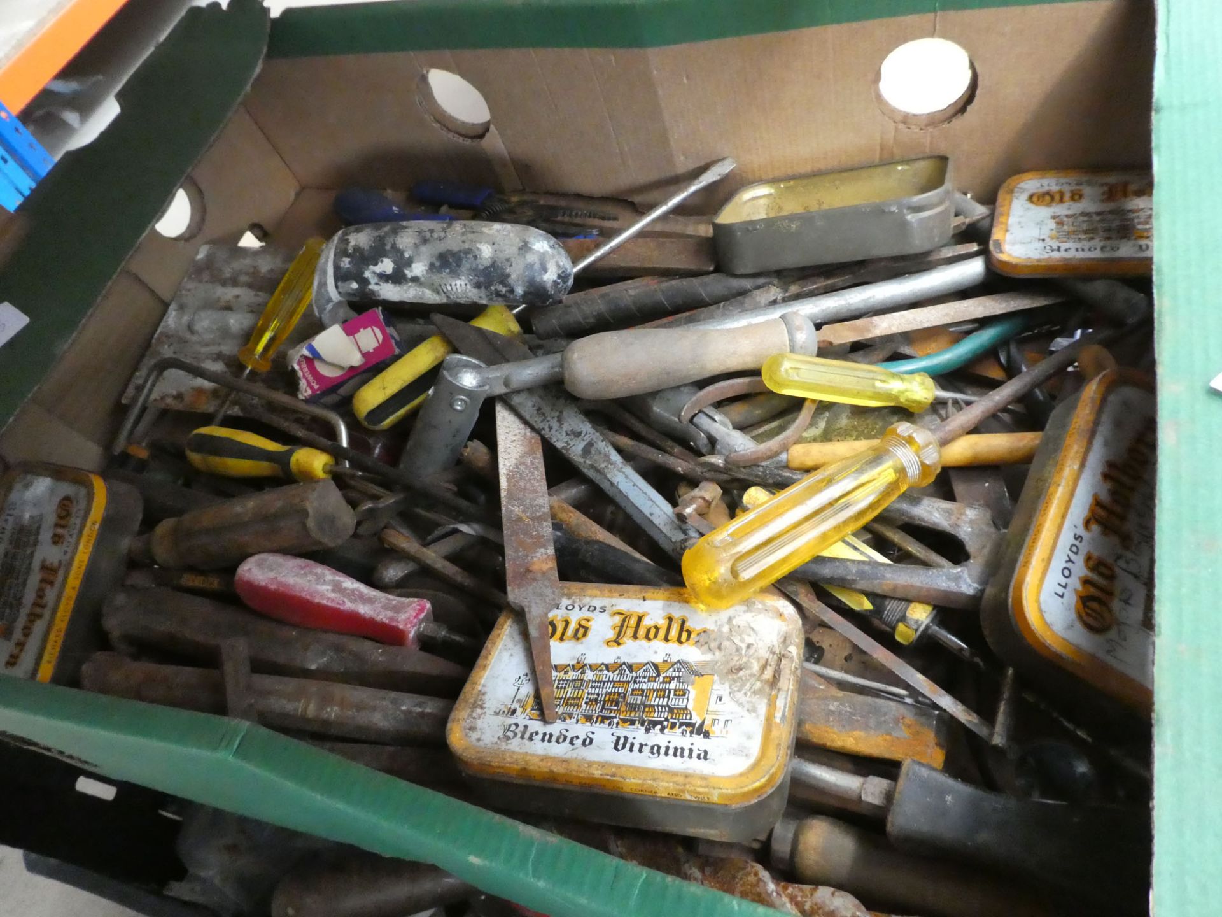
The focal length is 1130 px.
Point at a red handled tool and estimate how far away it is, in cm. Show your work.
Location: (338, 603)
Endpoints: (238, 574), (478, 647)
Size in the image = sqrt((478 - 238)^2 + (647 - 574)^2) = 251 px
Physical size ≈ 8.9 cm
Distance from the camera = focal length * physical size / size in the image = 1130 * 8.9 / 251 = 40.1 cm
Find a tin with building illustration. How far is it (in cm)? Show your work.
Location: (641, 713)
Endpoints: (450, 720), (794, 708)
Size in the image = sqrt((794 - 450)^2 + (720 - 708)^2) = 344 px
Physical size ≈ 10.4 cm
Distance from the camera = focal length * physical size / size in the image = 1130 * 10.4 / 344 = 34.2 cm
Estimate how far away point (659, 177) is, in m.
0.481
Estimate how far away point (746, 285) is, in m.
0.442
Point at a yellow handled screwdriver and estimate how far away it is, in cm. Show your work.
Location: (840, 498)
Endpoints: (689, 590), (1126, 329)
Size in the image = sqrt((1126 - 689)^2 + (590 - 329)^2) = 509 px
Physical size ≈ 16.6 cm
Distance from the camera = focal length * physical size / size in the image = 1130 * 16.6 / 509 = 36.9 cm
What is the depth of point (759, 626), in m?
0.350
